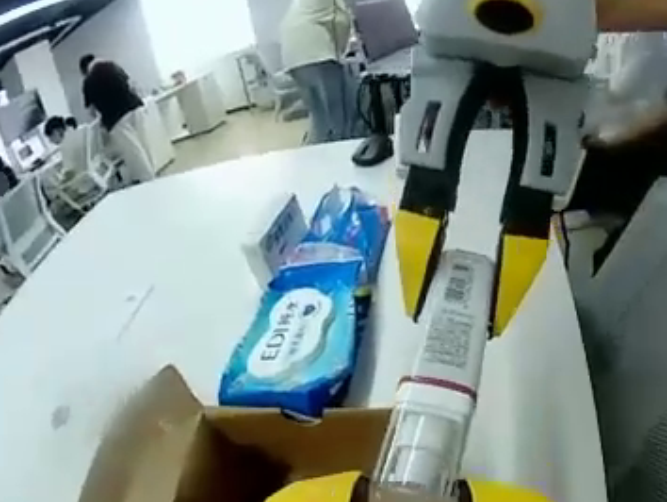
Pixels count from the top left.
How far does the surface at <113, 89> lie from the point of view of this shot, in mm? About 2723 millimeters.
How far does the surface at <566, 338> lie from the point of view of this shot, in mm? About 305 millimeters.
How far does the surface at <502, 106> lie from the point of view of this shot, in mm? About 185 millimeters.
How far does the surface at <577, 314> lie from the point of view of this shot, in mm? About 340 millimeters.
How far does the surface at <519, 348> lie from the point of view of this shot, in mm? About 314 millimeters.
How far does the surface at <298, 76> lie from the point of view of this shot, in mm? About 1940 millimeters.
